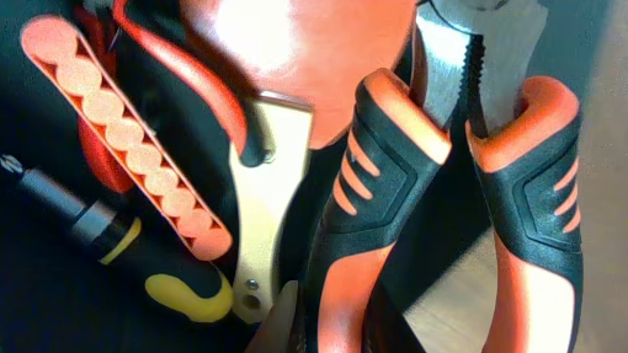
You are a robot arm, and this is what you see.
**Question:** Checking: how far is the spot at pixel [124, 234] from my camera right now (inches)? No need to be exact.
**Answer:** I'd estimate 7 in.

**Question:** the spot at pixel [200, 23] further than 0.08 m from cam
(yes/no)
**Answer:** yes

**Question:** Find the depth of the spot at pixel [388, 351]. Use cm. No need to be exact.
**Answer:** The depth is 6 cm.

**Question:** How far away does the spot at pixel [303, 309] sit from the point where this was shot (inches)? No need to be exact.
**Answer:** Depth: 3 in.

